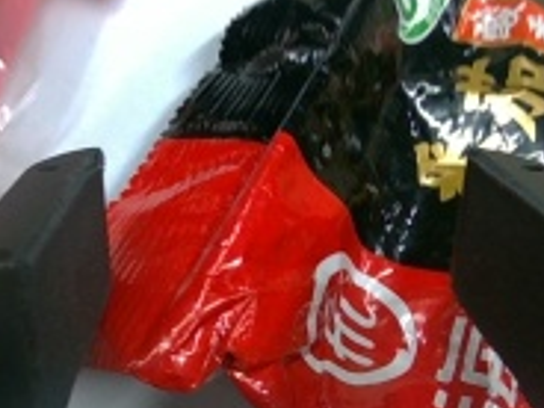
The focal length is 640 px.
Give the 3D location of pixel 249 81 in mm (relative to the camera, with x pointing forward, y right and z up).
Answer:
(139, -5, 26)

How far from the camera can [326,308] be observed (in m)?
0.11

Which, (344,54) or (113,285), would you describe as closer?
(113,285)

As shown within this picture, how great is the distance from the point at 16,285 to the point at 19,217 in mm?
13

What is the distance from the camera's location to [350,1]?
0.15 m

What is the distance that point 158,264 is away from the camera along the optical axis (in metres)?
0.10

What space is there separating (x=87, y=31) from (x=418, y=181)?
88 mm

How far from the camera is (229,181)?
4.57 inches

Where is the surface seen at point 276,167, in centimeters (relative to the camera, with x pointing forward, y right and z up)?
(11.7, 0.1, 0.7)

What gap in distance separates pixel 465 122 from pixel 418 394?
0.220 ft

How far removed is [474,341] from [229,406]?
4.7cm

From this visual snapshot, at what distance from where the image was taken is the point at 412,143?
14.0 centimetres

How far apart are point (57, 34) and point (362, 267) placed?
0.306 feet

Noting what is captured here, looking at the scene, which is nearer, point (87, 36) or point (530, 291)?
point (530, 291)

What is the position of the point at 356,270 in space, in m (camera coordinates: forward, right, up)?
(0.119, 0.015, -0.012)

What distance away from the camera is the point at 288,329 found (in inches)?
4.11

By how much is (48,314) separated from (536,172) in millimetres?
70

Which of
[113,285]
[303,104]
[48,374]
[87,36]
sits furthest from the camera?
[87,36]

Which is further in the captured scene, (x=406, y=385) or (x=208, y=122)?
(x=208, y=122)

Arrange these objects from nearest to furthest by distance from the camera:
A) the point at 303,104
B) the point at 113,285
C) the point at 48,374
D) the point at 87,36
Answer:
the point at 48,374
the point at 113,285
the point at 303,104
the point at 87,36

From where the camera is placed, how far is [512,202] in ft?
0.29

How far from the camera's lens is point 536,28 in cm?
16.6

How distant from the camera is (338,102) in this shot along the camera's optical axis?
0.443ft
